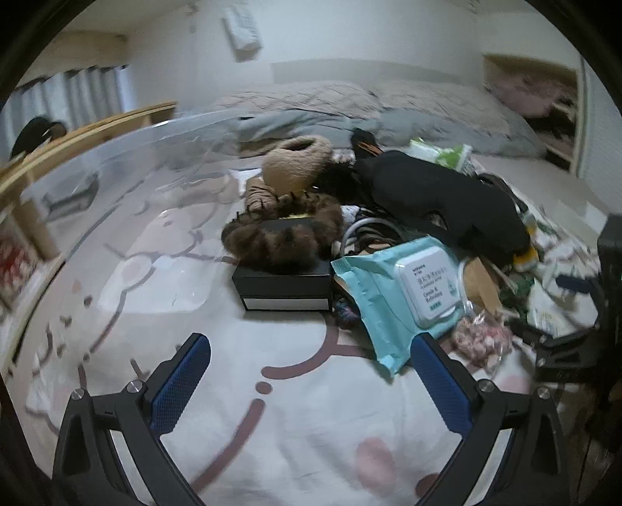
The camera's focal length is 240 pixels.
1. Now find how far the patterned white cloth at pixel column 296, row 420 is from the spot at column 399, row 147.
0.92 metres
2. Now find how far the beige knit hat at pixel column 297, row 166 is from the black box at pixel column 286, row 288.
0.25 metres
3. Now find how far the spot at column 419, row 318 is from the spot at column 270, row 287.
0.14 metres
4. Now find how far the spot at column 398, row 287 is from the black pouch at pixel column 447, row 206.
0.12 metres
